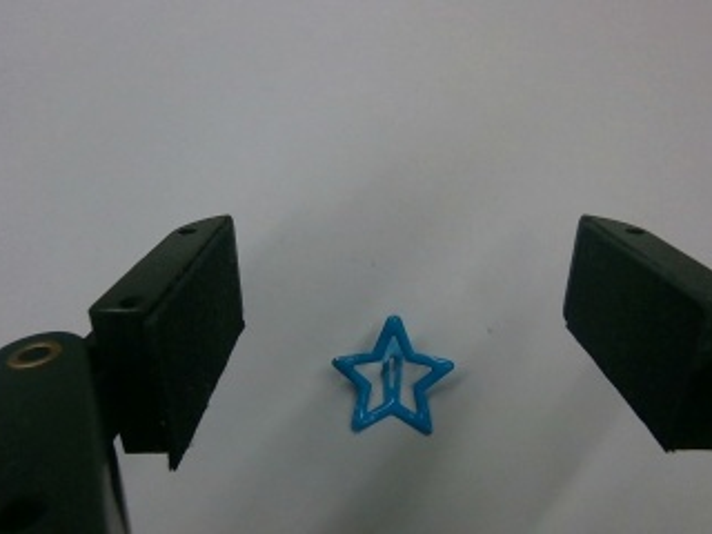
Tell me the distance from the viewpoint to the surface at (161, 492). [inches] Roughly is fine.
5
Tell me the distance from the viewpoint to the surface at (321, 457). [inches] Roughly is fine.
5
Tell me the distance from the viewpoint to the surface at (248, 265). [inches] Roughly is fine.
6
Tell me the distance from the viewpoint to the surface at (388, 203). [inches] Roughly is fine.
6
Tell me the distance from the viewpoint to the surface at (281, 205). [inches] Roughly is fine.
6
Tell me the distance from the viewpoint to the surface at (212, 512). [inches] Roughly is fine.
5
